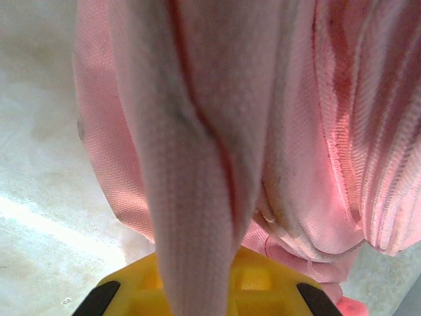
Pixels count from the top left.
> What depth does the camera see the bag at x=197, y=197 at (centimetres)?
6.3 cm
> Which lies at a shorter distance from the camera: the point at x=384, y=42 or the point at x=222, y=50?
the point at x=222, y=50
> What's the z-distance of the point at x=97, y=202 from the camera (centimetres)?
15.2 cm
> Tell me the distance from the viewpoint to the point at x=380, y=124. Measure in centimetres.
10.1 cm
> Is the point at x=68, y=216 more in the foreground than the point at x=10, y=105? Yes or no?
no
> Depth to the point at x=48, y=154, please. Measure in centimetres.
13.0 cm
